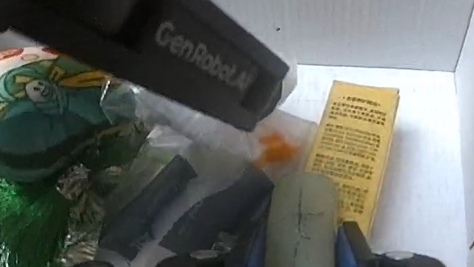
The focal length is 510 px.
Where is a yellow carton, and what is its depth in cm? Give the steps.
Location: (350, 149)
Edges: (311, 146), (385, 163)
Size in the image = √((385 - 311)² + (163 - 146)²) = 76 px
Actual size ≈ 3.1 cm
Depth = focal length · actual size / size in the image = 510 · 3.1 / 76 = 20.8 cm
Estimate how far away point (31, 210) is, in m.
0.16
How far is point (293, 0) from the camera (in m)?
0.24
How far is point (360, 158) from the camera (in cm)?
20.4
